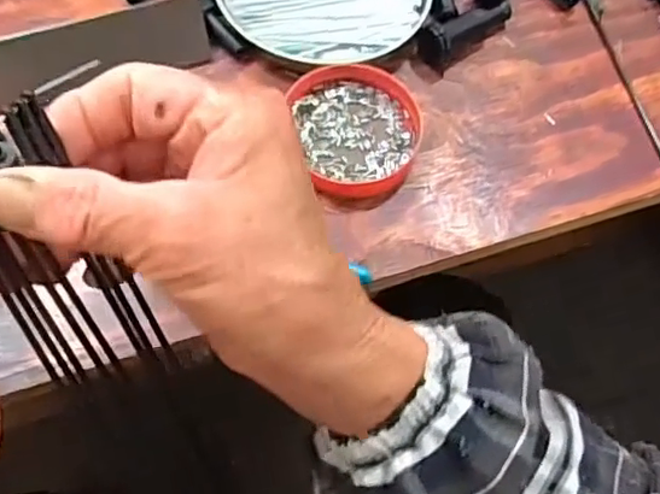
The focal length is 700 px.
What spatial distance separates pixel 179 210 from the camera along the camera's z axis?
20.2 cm

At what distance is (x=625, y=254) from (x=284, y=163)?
1088 mm

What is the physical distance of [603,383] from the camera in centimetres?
123.1

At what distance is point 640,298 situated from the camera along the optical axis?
1.170 metres

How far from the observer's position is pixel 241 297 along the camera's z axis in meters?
0.204

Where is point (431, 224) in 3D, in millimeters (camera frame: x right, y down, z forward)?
(60, -11, 404)

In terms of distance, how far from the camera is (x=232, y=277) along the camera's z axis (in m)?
0.203

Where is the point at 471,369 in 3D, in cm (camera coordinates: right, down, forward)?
(5.0, 4.3, 23.7)

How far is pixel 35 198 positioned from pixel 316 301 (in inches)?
3.38

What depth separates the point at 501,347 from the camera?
0.805 ft

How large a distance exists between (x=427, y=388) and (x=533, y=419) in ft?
0.124

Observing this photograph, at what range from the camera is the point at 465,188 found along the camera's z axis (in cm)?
41.6

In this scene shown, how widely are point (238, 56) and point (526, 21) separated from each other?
0.193m

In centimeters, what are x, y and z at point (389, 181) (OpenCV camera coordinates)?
(3.6, -3.6, 40.9)

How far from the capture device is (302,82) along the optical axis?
1.397ft

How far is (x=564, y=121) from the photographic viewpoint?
0.439 meters

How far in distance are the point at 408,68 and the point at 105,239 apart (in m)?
0.293
